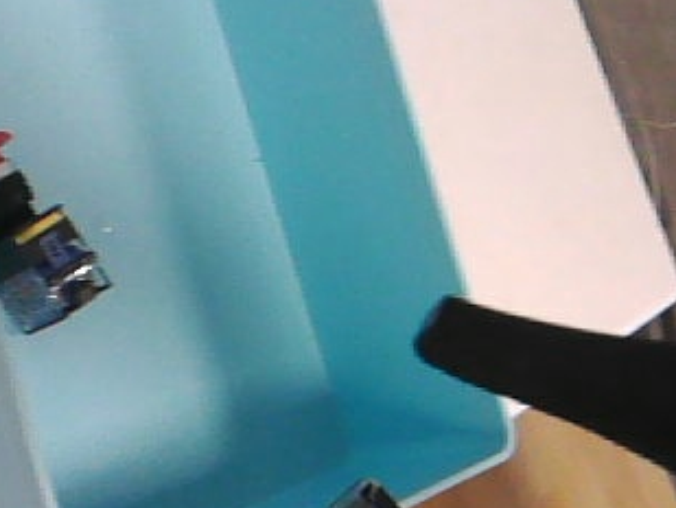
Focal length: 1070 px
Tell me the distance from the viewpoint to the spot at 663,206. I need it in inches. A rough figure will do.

31 in

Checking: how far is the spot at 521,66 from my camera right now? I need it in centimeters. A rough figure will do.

75 cm

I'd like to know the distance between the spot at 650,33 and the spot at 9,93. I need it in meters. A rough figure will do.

0.54 m

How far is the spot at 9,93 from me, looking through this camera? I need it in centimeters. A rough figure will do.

47 cm

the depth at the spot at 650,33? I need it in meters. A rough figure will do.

0.83 m

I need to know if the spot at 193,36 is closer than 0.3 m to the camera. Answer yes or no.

no

